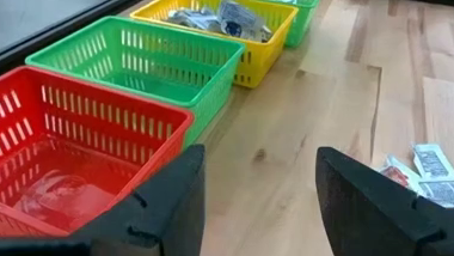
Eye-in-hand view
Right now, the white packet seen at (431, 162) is 0.27m from the gripper tips.
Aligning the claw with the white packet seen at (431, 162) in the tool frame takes 0.16m right and 0.11m down.
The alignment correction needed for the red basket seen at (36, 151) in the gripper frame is 0.17m left and 0.10m down.
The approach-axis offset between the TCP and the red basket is 0.18m.
